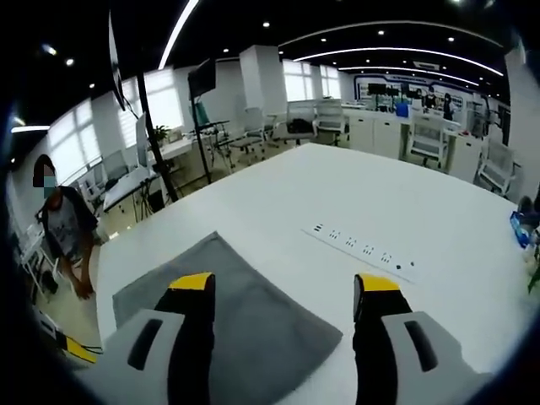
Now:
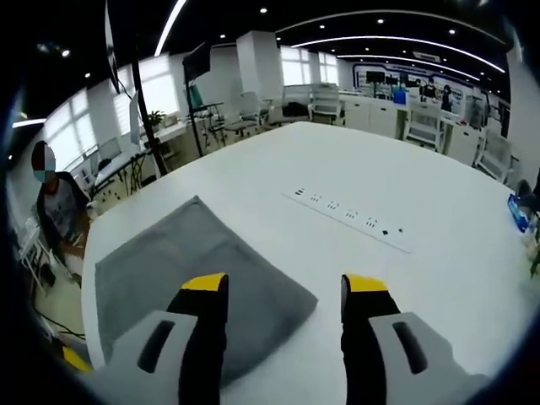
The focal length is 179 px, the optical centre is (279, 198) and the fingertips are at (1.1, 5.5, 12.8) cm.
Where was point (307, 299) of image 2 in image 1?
[332, 335]
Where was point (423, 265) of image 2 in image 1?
[431, 294]
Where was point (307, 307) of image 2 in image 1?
[332, 341]
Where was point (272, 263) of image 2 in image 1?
[298, 303]
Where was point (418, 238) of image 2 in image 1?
[424, 267]
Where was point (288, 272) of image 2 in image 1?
[313, 311]
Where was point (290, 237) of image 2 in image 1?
[313, 276]
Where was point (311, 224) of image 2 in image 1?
[332, 262]
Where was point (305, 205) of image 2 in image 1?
[323, 242]
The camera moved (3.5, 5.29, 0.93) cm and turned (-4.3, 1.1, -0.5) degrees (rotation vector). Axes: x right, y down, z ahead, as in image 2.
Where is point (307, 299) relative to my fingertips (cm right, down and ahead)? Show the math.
Match in image 1: (332, 335)
Lens distortion: too large to triangulate
Depth ~ 20.4 cm
Right of the camera ~ 3.6 cm
Down from the camera ~ 13.3 cm
Offset = (right, down, depth) - fingertips = (3.6, 13.3, 20.4) - (1.1, 5.5, 12.8) = (2.5, 7.8, 7.6) cm
Would closing now pinch that exact spot? no
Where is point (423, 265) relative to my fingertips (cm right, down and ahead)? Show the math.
Match in image 1: (431, 294)
Lens distortion: too large to triangulate
Depth ~ 20.3 cm
Right of the camera ~ 23.3 cm
Down from the camera ~ 10.9 cm
Offset = (right, down, depth) - fingertips = (23.3, 10.9, 20.3) - (1.1, 5.5, 12.8) = (22.2, 5.4, 7.5) cm
Would closing now pinch that exact spot? no
